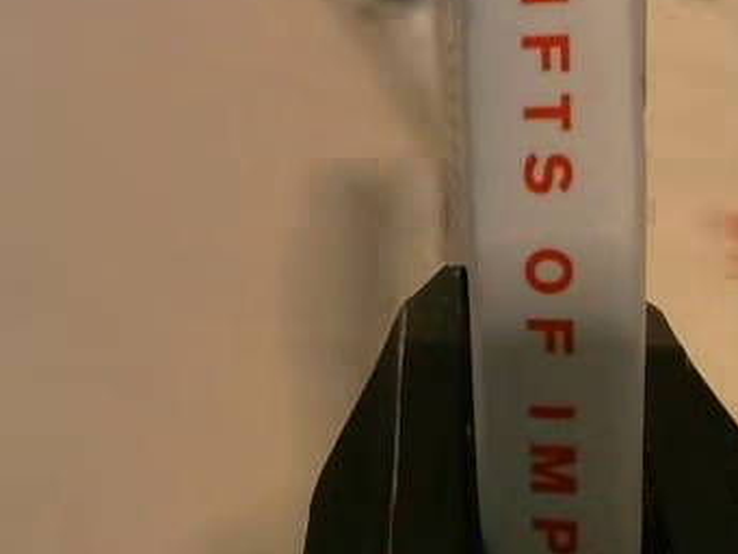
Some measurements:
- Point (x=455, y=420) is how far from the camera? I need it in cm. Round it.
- Roughly 8 centimetres.
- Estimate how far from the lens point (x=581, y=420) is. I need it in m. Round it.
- Its depth is about 0.06 metres.
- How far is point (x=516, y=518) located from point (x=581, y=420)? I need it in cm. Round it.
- Approximately 1 centimetre.
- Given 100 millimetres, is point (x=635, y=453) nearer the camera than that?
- Yes
